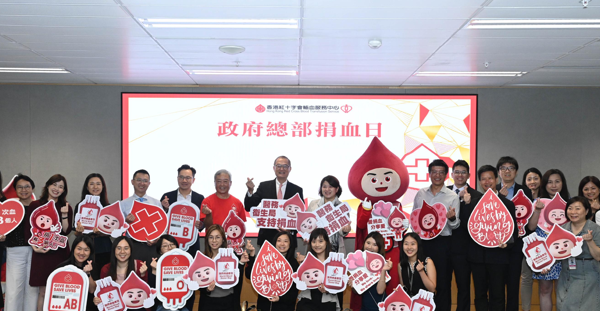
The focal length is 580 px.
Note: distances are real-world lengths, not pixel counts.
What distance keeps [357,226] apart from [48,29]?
3.21 m

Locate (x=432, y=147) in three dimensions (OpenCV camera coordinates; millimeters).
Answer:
(1670, -102, 7252)

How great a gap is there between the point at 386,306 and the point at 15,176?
3.79 m

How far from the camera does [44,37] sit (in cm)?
471

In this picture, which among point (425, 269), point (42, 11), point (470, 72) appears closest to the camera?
point (42, 11)

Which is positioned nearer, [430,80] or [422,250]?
[422,250]

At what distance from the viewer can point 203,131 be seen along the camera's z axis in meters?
7.19

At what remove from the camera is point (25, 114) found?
23.5 ft

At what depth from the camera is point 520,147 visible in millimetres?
7308

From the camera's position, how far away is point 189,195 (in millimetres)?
5507

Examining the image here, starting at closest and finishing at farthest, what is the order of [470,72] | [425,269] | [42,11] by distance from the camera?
[42,11] < [425,269] < [470,72]

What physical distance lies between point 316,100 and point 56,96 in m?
3.24

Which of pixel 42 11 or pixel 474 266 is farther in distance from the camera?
pixel 474 266

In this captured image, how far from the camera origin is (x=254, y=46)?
196 inches

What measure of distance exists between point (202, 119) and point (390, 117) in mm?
2369

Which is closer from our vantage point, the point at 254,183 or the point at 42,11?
the point at 42,11

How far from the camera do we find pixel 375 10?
3.88m

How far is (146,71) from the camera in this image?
618cm

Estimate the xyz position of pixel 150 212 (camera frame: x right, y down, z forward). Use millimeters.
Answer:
(-1307, 496, 5074)

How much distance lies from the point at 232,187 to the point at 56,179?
7.88 feet

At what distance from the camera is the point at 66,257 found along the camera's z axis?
202 inches

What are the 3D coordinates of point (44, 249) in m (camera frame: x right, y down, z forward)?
(-2.19, 0.80, 4.98)

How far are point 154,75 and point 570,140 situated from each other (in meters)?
5.20
